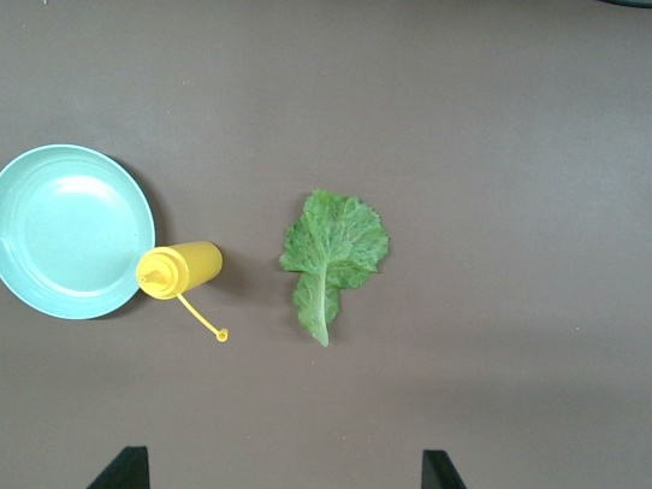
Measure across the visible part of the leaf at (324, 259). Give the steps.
Physical span ~ 13.7 cm
Edge pixels: (295, 303), (363, 204)
Span in pixels = sqrt((363 - 295)**2 + (303 - 204)**2) = 120 px
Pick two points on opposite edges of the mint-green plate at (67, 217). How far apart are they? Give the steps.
Physical span ~ 19.8 cm
Edge pixels: (37, 308), (96, 152)
Span in pixels = sqrt((96 - 37)**2 + (308 - 152)**2) = 167 px
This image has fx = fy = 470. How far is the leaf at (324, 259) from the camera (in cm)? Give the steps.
Distance from the camera = focal length * physical span / span in pixels = 470 * 13.7 / 120 = 53.7 cm
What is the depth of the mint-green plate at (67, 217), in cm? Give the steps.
Distance from the camera = focal length * physical span / span in pixels = 470 * 19.8 / 167 = 55.7 cm
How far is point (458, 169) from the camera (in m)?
0.529
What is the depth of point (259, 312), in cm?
56.2
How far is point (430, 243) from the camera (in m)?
0.543
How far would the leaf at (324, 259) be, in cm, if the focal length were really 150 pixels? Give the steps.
Distance from the camera = focal length * physical span / span in pixels = 150 * 13.7 / 120 = 17.1 cm
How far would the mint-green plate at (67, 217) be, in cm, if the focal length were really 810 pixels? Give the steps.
Distance from the camera = focal length * physical span / span in pixels = 810 * 19.8 / 167 = 96.0 cm
